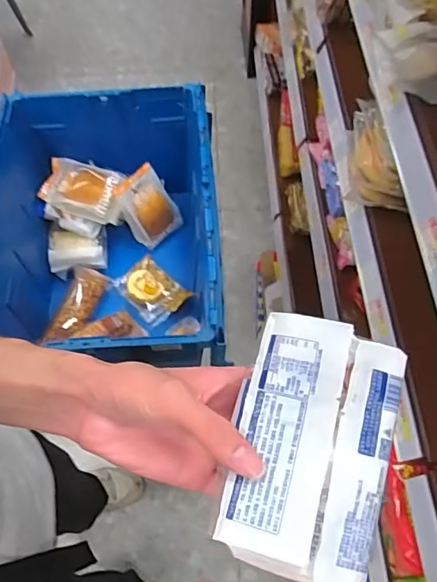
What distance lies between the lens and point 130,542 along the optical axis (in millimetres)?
1215

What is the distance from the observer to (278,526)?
0.821 feet

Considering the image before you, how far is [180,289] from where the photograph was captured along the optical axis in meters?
1.050

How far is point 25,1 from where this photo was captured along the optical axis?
2.056 metres

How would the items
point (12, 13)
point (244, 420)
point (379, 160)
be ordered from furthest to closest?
point (12, 13), point (379, 160), point (244, 420)

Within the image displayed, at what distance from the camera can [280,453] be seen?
26.7cm

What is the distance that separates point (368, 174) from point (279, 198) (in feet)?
2.508

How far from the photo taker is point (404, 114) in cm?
68.3

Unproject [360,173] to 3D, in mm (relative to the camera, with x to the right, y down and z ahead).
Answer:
(233, -193, 828)

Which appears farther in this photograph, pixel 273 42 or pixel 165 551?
pixel 273 42

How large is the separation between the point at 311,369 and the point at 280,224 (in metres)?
1.323

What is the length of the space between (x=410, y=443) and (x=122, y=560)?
851 mm

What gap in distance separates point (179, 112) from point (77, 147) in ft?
0.756

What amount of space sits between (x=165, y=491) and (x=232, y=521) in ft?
3.635

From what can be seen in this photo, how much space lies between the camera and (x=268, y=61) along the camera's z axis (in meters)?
1.769

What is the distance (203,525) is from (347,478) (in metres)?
1.086

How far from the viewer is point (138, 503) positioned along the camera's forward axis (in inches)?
49.73

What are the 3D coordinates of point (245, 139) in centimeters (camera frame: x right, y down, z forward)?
(9.7, -55.5, 183.5)

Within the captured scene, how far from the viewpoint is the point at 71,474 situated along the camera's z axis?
0.773 m

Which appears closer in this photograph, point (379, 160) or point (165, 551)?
point (379, 160)

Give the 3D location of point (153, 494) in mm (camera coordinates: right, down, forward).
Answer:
(-170, 532, 1272)

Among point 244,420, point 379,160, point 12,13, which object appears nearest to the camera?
point 244,420

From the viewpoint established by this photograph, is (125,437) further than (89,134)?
No
